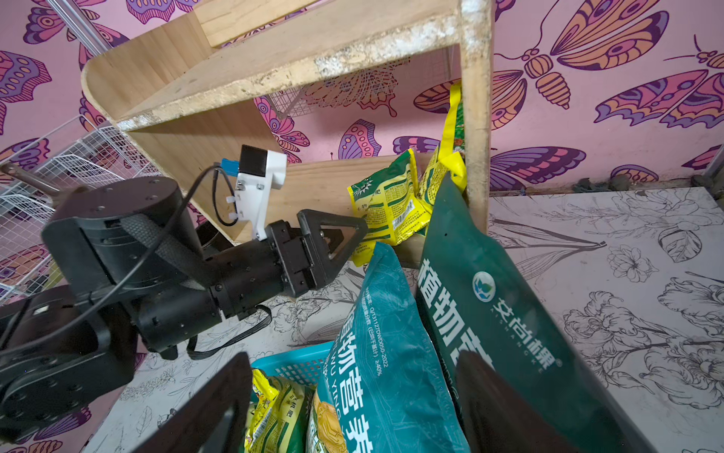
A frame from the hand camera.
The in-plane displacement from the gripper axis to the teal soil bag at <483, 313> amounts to 8.6 centimeters to the right and 4.1 centimeters down.
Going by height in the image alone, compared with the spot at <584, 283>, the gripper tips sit lower.
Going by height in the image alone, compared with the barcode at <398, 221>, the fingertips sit lower.
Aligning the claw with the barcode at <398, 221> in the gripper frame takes 4.8 centimeters to the right and 4.5 centimeters down.
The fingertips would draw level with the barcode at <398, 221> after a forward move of 20.7 centimeters.
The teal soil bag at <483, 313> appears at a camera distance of 17.2 centimeters.
